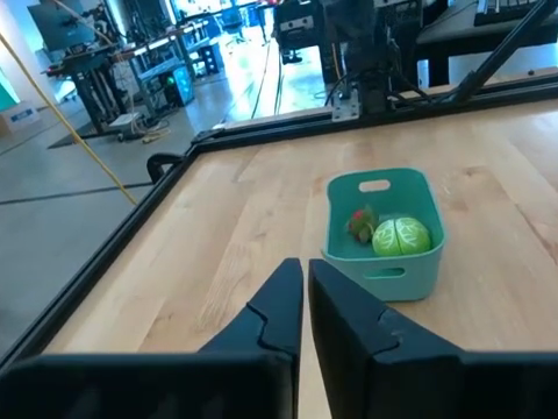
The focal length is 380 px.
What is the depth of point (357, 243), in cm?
40.7
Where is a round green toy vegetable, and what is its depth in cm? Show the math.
Pixel: (402, 234)
Edges: (372, 239), (428, 234)
Apparent size = sqrt((428 - 372)**2 + (239 - 234)**2) = 56 px
Actual size ~ 5.1 cm
Distance from the camera = focal length * actual size / apparent size = 380 * 5.1 / 56 = 34.6 cm
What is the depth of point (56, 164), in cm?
399.1
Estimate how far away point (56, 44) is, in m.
3.65
